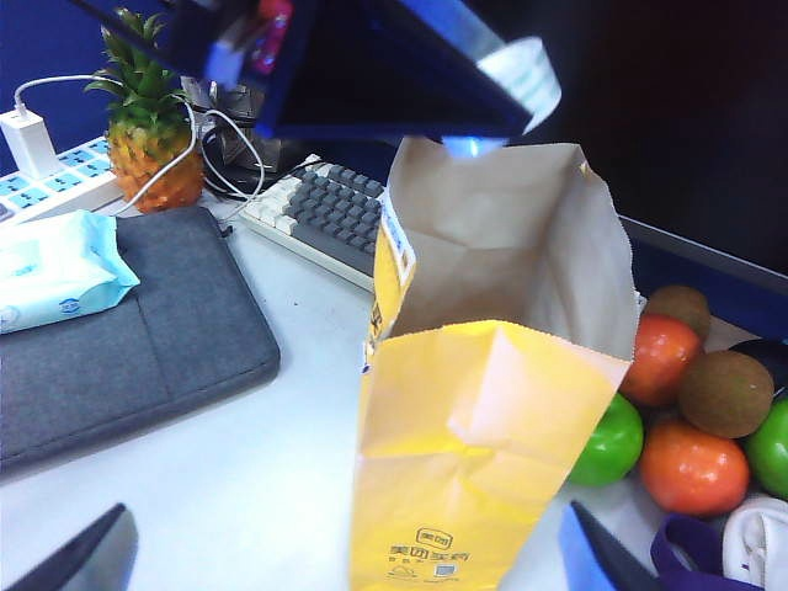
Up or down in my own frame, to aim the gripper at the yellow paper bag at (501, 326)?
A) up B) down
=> B
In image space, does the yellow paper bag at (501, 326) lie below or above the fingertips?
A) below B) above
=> B
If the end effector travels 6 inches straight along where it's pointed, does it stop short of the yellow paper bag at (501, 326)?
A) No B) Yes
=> A
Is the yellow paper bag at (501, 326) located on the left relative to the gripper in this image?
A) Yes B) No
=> B
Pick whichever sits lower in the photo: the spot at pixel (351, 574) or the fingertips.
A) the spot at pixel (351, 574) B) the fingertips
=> A
